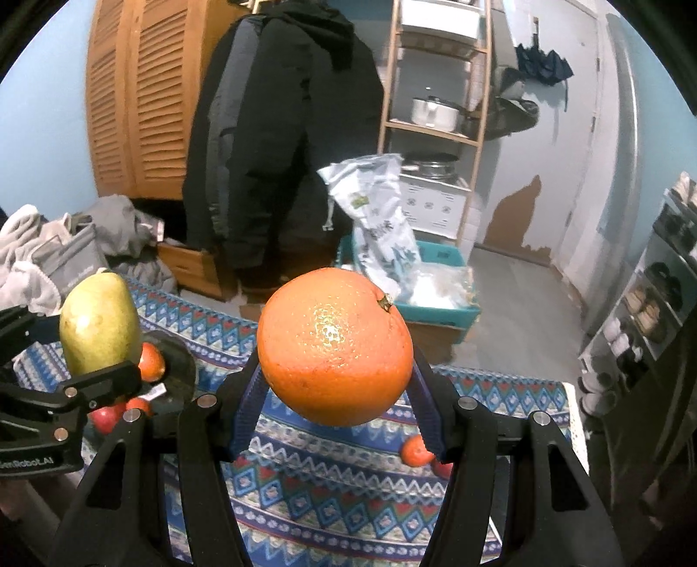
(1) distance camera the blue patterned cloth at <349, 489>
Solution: 26.6 cm
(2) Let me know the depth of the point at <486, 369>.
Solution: 84.2 cm
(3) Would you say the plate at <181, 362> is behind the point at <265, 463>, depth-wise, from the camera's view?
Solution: yes
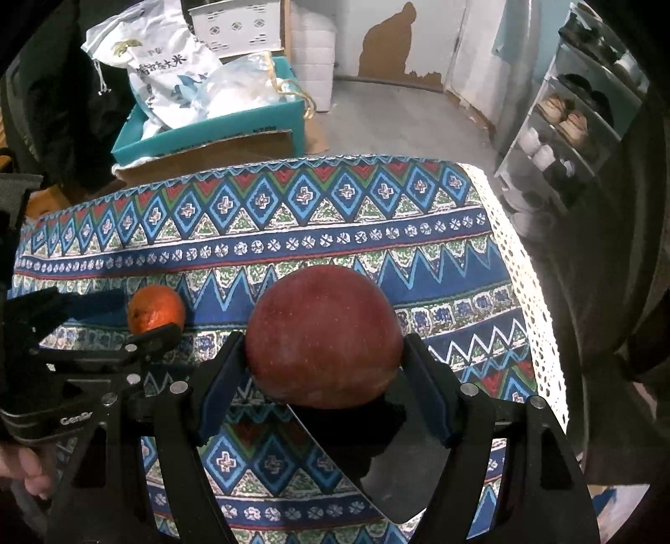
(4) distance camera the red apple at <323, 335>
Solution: 9.2 cm
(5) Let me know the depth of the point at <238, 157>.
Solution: 40.7 cm
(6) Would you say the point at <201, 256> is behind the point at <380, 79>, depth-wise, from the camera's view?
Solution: no
